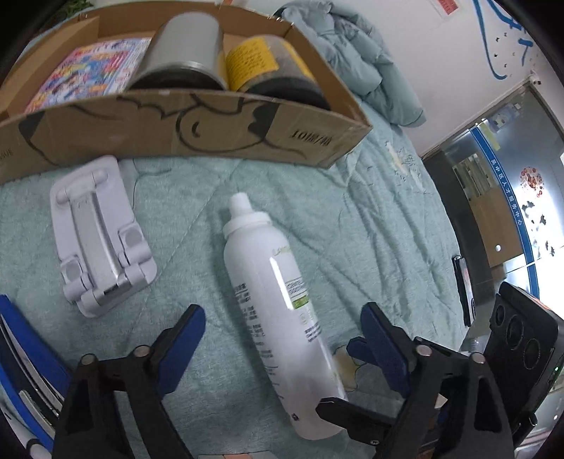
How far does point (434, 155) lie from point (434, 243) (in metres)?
2.414

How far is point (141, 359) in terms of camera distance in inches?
2.38

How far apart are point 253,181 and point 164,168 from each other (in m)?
0.082

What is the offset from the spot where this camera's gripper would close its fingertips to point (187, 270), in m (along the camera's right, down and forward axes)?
(-0.067, -0.016, 0.013)

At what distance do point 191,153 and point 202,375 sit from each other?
0.175 metres

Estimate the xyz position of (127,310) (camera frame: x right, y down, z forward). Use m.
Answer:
(-0.103, 0.043, 0.113)

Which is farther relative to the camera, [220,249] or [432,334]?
[432,334]

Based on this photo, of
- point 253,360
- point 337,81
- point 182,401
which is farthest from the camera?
point 337,81

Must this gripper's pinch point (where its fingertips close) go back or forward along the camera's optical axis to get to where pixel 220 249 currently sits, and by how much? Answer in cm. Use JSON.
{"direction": "forward", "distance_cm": 2.9}

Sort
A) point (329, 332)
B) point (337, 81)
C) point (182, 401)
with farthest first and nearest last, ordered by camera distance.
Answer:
point (337, 81), point (329, 332), point (182, 401)

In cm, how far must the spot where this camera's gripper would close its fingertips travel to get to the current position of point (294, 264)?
2.5

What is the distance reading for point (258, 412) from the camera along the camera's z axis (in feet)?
0.417

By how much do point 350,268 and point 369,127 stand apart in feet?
0.490

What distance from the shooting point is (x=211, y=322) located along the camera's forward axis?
0.455 feet

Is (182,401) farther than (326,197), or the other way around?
(326,197)

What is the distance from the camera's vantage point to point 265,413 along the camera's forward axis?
12.9 cm

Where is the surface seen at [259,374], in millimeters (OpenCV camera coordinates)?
(-17, 96, 140)

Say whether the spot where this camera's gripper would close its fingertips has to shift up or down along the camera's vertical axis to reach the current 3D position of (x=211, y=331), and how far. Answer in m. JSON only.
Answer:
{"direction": "down", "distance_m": 0.025}

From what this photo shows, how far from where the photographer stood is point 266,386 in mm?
138

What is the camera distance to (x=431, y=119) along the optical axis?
1.377 metres

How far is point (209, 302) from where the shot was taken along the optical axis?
14.3cm

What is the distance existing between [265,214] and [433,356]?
126 mm

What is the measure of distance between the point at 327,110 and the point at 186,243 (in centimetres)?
16.1

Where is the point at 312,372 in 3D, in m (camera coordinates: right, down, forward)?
(0.018, 0.078, 0.116)

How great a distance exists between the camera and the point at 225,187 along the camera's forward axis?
17.9 cm

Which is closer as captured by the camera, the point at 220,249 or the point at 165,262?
the point at 165,262

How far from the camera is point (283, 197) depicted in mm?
205
